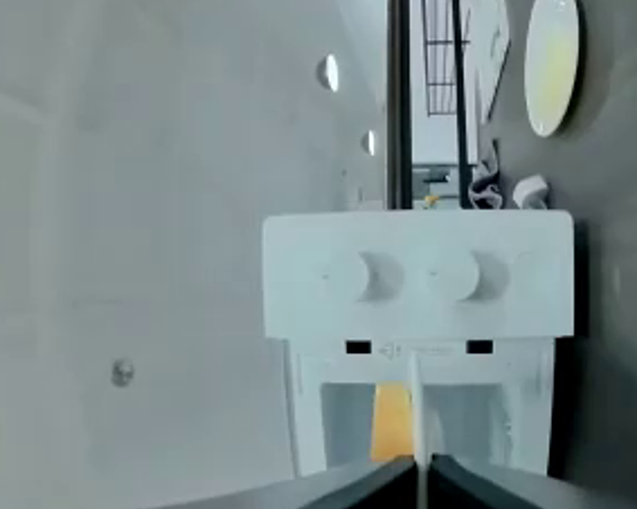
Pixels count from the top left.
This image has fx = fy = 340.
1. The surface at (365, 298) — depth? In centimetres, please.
25.0 centimetres.
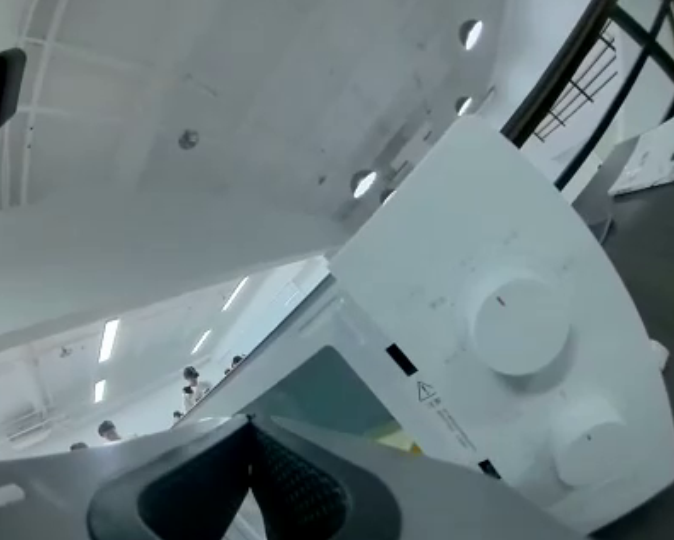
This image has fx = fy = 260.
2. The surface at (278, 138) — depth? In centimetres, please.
340.3 centimetres.
